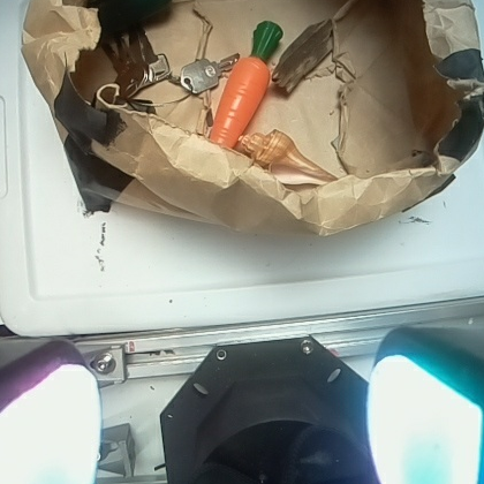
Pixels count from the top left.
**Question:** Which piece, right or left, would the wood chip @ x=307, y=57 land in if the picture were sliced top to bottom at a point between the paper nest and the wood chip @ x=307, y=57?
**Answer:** right

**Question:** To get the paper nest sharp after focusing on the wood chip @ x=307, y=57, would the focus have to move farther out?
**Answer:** no

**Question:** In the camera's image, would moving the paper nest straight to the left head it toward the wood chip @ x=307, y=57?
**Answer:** no

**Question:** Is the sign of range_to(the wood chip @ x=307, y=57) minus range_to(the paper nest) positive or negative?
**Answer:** positive

